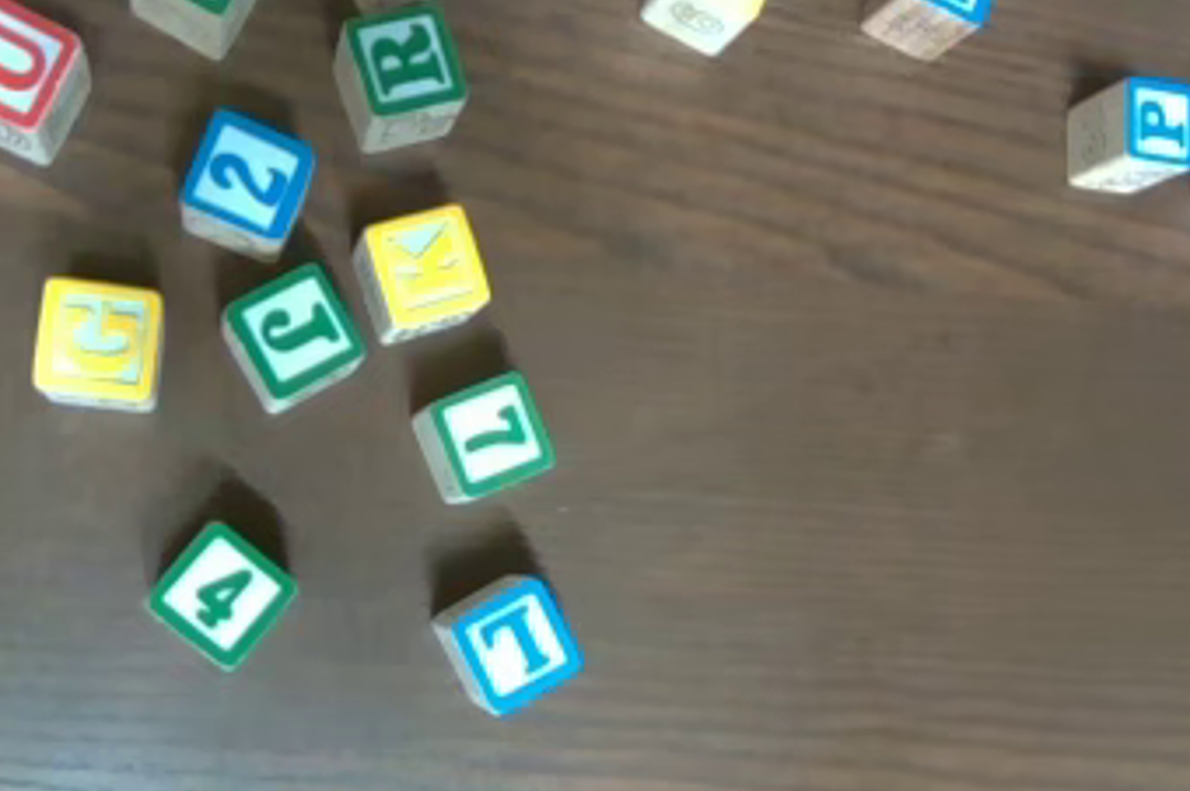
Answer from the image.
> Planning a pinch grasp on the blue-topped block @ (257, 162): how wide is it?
about 31mm
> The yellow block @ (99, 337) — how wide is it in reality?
about 30mm
